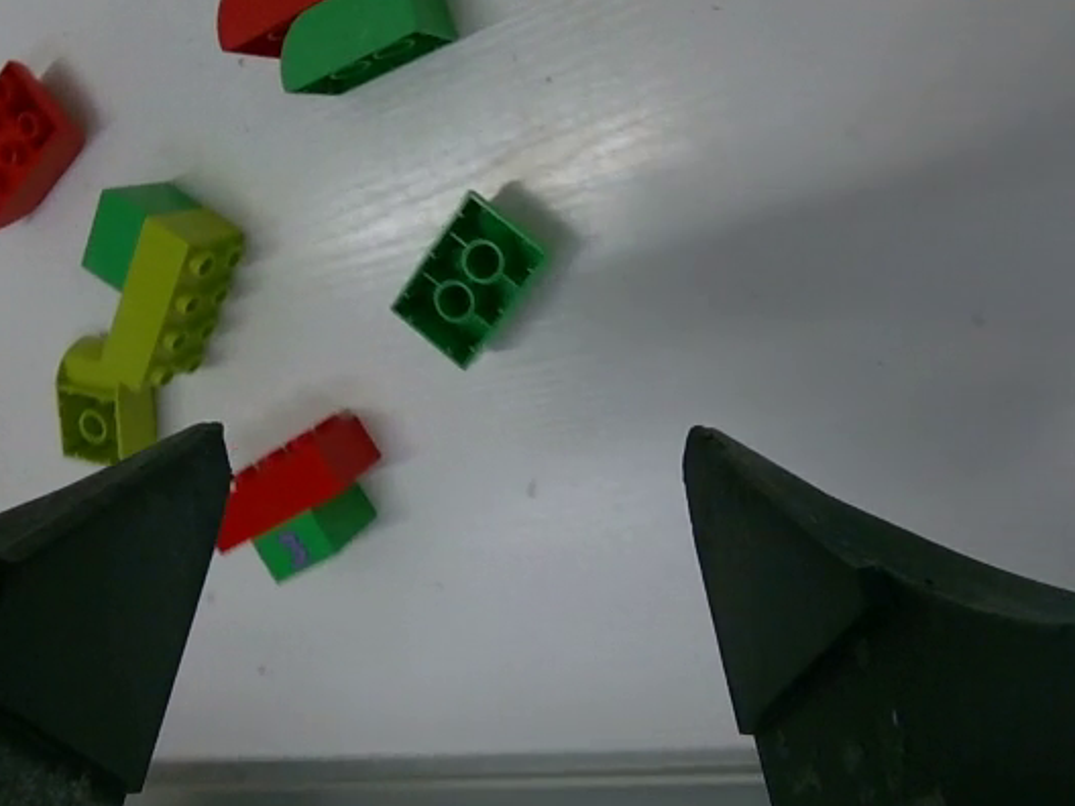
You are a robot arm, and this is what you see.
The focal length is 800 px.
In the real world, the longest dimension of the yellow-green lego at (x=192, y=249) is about 0.07 m.
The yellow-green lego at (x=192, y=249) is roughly 0.04 m across.
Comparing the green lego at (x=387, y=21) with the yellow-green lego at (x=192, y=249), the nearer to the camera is the green lego.
